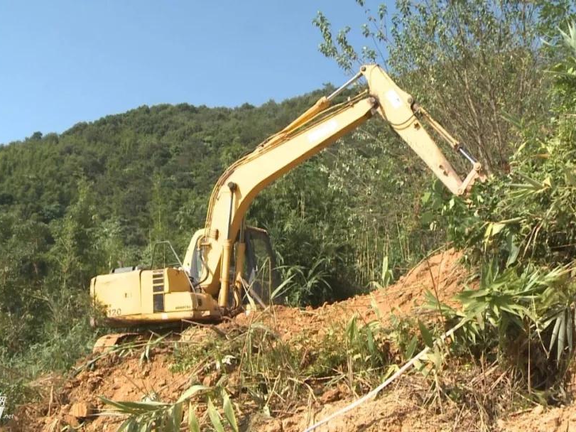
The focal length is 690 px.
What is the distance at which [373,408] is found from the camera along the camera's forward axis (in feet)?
14.7

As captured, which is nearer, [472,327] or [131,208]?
[472,327]

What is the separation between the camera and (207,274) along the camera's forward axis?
7914 millimetres

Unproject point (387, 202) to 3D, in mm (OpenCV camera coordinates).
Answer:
(1608, -224, 11137)

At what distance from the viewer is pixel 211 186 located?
76.7 feet

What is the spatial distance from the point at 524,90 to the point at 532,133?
16.0 ft

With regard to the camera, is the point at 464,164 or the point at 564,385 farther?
the point at 464,164

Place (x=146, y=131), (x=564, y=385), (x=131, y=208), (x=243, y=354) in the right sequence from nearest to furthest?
(x=564, y=385), (x=243, y=354), (x=131, y=208), (x=146, y=131)

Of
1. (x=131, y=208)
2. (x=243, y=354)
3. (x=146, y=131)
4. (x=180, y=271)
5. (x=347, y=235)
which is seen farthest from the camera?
(x=146, y=131)

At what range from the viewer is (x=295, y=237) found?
471 inches

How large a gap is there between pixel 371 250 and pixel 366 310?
440cm

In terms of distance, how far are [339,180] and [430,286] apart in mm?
5882

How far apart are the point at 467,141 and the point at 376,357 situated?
5613 mm

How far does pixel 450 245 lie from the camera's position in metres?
5.52

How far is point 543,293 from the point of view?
159 inches

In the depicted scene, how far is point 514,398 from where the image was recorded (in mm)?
4241

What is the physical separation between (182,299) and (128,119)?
51.9 metres

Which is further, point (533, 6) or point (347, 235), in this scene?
point (347, 235)

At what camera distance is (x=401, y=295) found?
20.1 ft

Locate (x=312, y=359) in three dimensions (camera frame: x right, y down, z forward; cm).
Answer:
(19, 110, 529)

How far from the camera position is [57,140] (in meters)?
54.7

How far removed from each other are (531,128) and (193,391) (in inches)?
120

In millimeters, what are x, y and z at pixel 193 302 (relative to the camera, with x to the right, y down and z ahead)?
(-977, 894, 7220)
